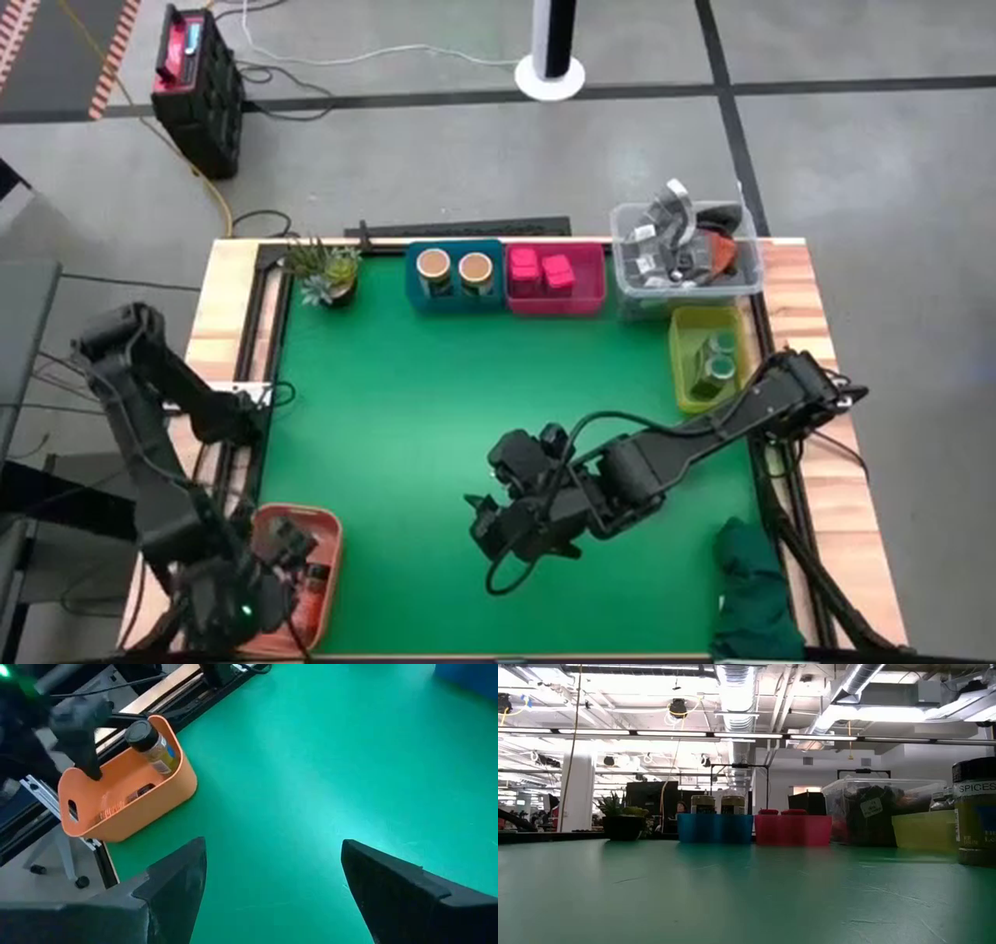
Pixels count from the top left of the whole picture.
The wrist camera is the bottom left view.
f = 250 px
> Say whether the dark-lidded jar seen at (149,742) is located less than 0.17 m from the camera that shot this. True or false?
False.
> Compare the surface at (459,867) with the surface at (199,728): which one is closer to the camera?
The surface at (459,867).
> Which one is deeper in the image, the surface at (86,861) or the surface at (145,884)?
The surface at (86,861).
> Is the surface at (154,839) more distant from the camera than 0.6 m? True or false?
False.
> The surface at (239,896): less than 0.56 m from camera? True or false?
True.
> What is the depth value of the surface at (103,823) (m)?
0.357 m.
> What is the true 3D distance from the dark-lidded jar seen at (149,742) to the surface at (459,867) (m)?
0.417 m.
